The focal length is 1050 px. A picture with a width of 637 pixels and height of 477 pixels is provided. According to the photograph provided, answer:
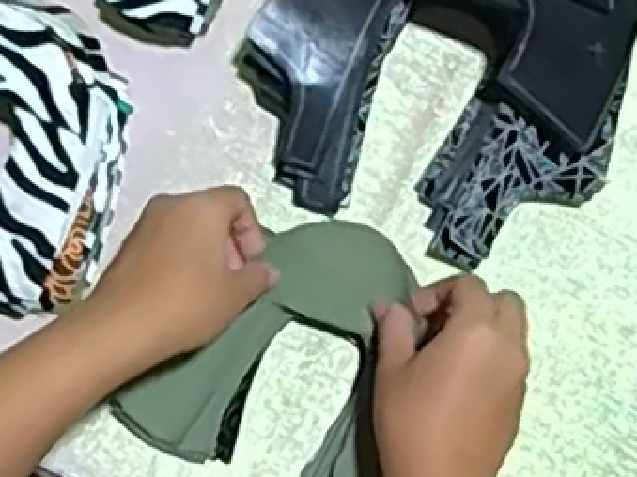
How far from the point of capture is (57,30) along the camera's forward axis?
0.572m

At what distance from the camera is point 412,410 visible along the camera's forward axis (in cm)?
49.0

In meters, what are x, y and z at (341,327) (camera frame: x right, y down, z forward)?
(0.012, 0.048, 0.566)

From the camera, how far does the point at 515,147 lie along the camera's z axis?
1.925ft

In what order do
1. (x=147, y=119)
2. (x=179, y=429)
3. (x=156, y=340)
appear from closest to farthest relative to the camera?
(x=156, y=340) → (x=179, y=429) → (x=147, y=119)

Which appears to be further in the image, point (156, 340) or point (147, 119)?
point (147, 119)

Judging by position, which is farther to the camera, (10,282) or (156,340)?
(10,282)

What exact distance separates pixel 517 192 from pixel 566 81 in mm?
65

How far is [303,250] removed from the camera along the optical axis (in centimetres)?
55.7

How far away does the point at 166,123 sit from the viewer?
0.599 m

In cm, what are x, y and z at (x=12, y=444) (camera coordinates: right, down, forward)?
(-12.1, 8.2, 40.6)

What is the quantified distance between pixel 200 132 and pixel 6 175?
0.374 feet

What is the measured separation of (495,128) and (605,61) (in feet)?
0.222

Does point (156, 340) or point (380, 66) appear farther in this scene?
point (380, 66)

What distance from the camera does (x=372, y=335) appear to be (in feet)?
1.819

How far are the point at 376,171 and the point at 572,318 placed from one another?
5.28 inches

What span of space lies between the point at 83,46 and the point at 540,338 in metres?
0.300

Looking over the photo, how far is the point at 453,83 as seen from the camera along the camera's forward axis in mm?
625

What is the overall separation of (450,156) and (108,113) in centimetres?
19.2

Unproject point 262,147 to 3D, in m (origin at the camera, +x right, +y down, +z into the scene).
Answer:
(-0.032, -0.052, 0.604)

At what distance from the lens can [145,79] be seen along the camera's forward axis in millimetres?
600

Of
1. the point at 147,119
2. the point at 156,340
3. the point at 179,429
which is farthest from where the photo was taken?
the point at 147,119

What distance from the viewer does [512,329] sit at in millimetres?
516
